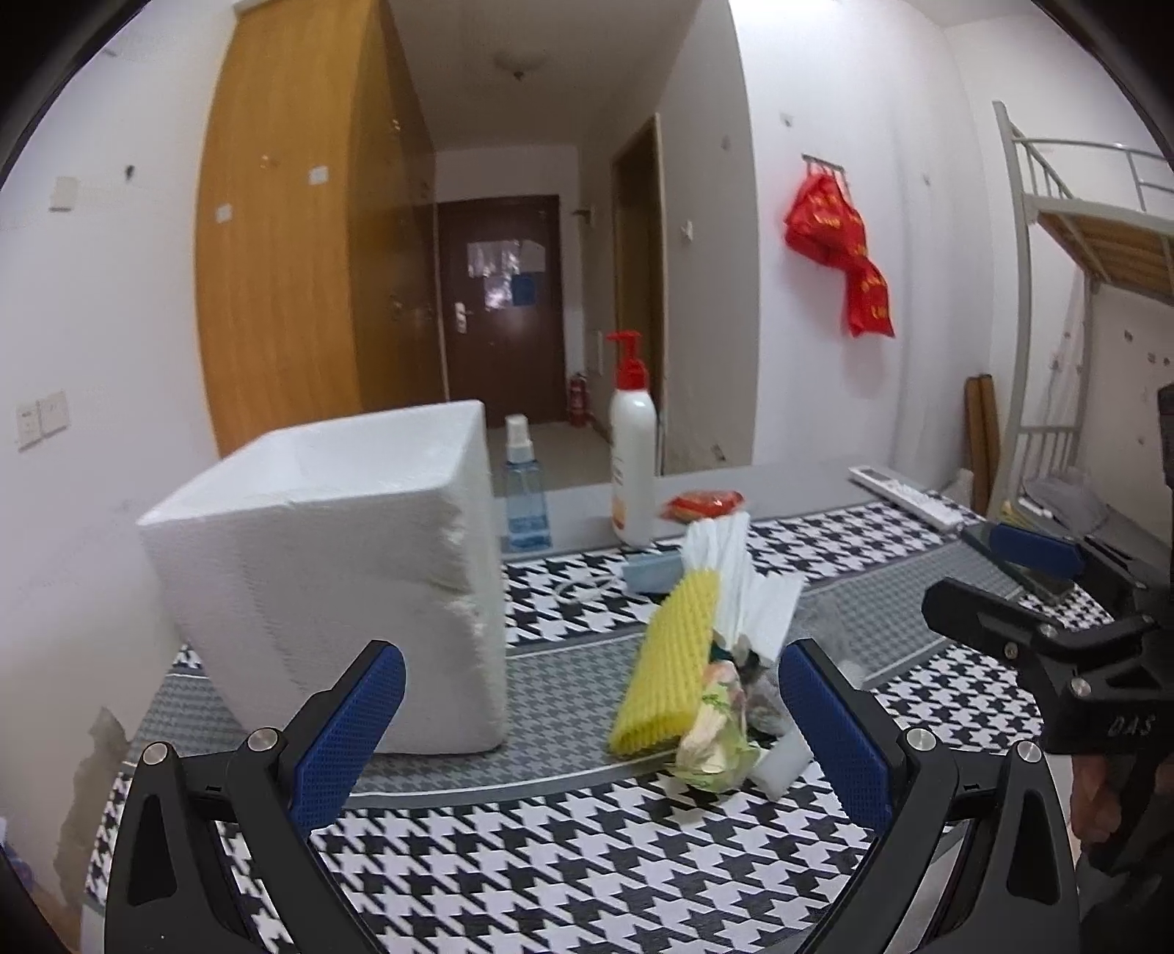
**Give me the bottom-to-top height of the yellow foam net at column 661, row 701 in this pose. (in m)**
It's 0.058 m tall.

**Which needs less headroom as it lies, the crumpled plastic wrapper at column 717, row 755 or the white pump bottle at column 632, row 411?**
It's the crumpled plastic wrapper.

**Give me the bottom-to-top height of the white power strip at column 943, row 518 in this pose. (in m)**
It's 0.019 m tall.

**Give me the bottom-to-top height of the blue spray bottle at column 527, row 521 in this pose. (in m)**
Its top is 0.118 m up.

